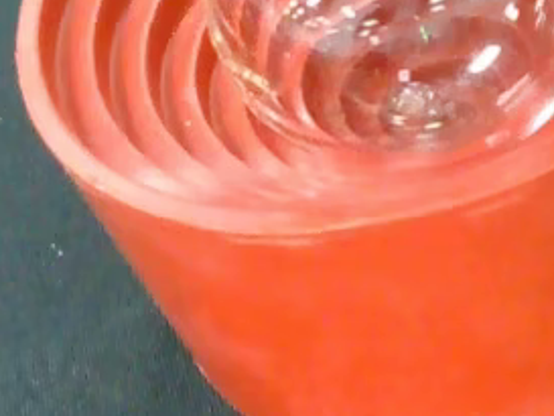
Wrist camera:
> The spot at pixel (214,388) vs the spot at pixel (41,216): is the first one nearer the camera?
yes
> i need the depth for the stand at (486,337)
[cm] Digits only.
13.4
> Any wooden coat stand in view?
no
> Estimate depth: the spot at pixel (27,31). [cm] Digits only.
15.5
